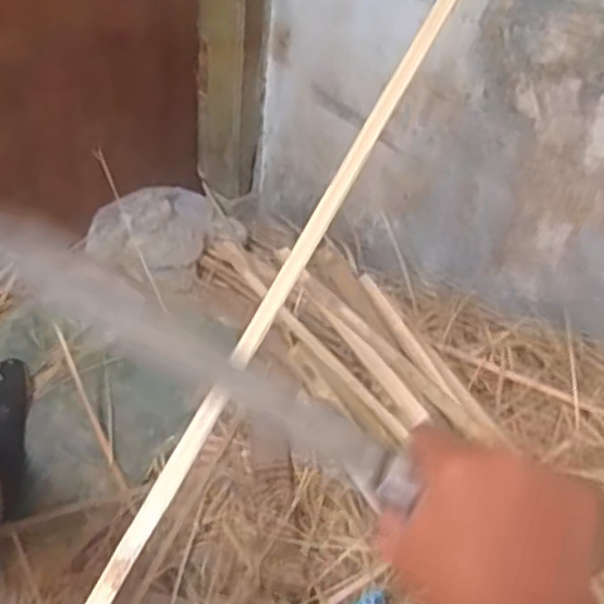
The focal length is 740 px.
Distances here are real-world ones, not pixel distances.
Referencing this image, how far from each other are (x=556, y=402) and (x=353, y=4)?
1.991 ft

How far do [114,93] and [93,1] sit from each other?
0.451ft

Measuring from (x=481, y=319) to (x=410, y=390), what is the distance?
20.7 centimetres

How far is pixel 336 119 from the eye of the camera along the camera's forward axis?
1178 millimetres

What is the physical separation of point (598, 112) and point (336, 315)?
1.374 feet

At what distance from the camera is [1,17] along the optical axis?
99.3 centimetres

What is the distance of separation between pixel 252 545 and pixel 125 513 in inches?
6.41

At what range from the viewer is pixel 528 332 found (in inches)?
40.53

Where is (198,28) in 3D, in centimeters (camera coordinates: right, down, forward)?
(-17.0, -45.0, 121.2)

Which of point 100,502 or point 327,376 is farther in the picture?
point 327,376

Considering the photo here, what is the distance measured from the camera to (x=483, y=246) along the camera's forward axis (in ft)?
3.48

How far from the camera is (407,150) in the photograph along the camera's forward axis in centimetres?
106.7

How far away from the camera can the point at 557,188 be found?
37.04 inches

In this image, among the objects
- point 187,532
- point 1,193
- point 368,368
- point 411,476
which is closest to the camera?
point 411,476

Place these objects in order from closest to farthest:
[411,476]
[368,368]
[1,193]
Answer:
[411,476]
[368,368]
[1,193]

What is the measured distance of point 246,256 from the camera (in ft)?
4.18

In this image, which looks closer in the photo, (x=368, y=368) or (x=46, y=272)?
(x=368, y=368)

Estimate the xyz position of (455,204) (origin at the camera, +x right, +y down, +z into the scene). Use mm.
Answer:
(218, -138, 1061)

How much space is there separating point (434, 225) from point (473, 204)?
0.265 feet

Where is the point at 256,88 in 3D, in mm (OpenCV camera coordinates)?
(-77, -362, 1255)

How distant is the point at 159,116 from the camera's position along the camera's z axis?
4.150ft

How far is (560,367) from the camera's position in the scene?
0.98 meters

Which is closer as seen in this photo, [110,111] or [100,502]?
[100,502]
